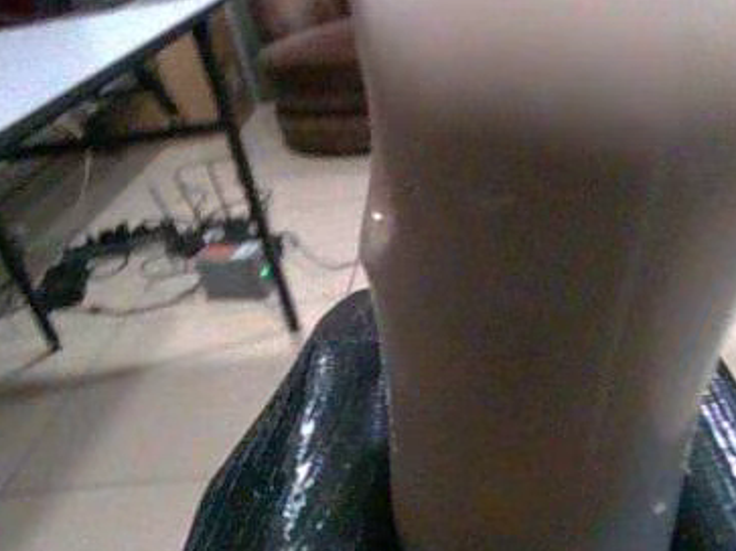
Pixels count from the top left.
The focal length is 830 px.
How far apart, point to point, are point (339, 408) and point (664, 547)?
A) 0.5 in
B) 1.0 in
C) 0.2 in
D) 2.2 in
B) 1.0 in
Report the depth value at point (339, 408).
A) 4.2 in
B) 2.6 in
B) 2.6 in
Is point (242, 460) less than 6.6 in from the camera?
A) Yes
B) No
A) Yes
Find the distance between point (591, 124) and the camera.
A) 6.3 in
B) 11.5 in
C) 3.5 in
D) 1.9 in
D) 1.9 in
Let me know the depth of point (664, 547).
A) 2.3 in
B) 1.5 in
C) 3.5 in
A) 2.3 in
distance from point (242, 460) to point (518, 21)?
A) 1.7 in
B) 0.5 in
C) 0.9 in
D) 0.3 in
A) 1.7 in
